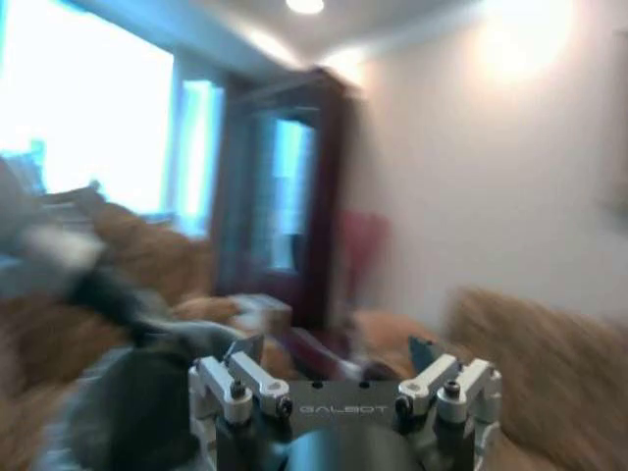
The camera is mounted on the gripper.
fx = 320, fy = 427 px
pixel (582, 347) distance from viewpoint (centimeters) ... 133.9
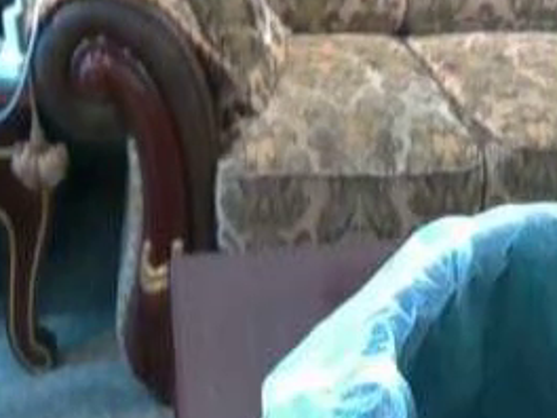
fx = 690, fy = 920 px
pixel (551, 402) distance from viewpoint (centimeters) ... 24.4
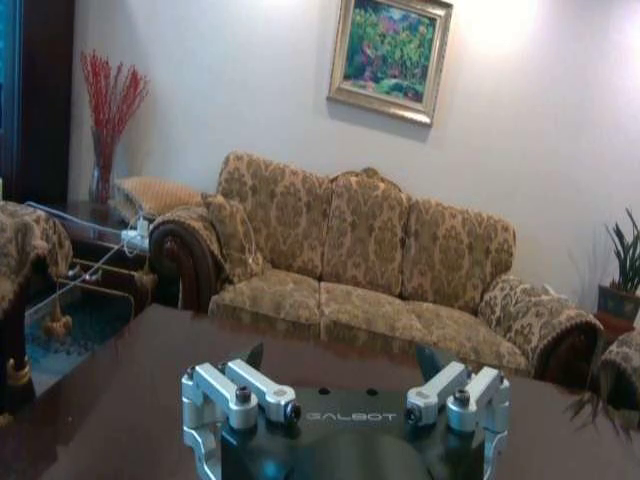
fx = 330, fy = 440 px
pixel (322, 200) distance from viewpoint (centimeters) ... 219.2
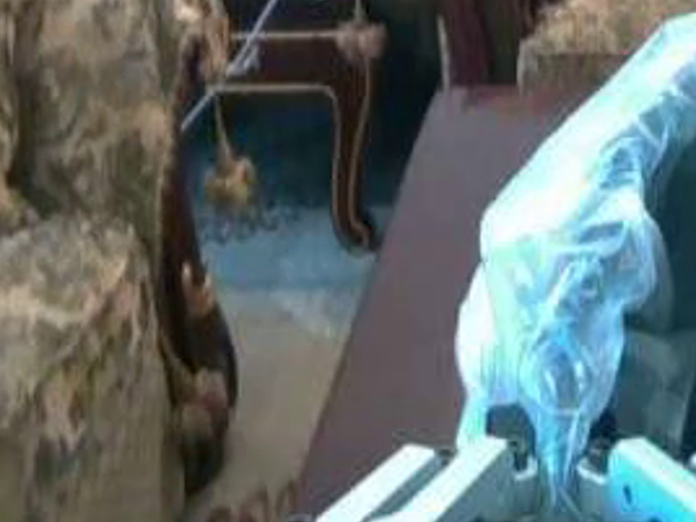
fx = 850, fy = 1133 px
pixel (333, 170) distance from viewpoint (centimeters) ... 195.5
